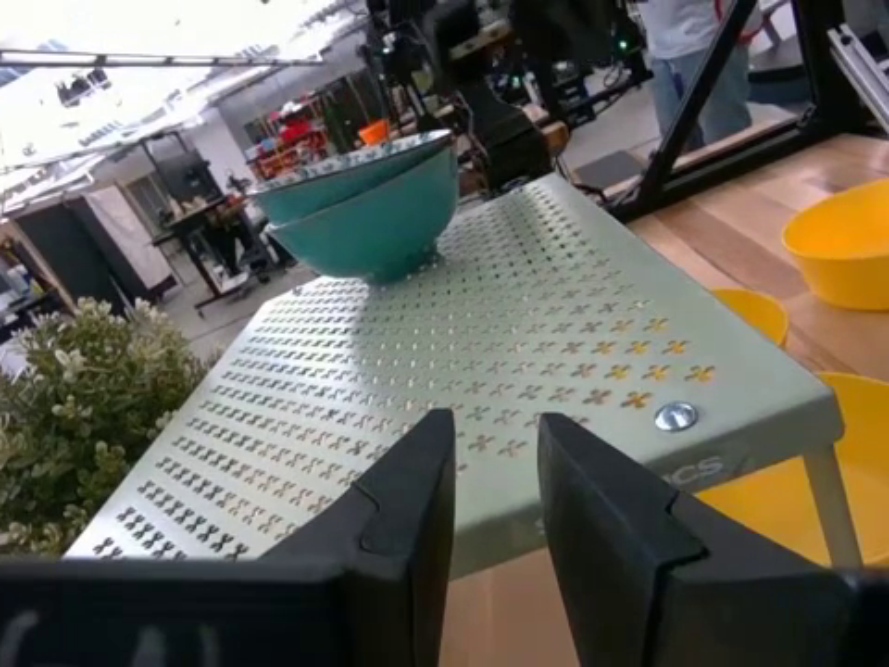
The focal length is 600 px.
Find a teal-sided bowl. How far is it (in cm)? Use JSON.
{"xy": [367, 239], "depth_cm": 31.0}
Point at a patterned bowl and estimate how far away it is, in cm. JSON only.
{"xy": [323, 184], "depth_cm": 29.6}
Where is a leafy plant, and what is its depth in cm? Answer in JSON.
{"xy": [37, 434], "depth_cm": 31.5}
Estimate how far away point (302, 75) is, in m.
4.170
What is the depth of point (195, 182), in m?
3.992
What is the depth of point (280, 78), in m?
4.137
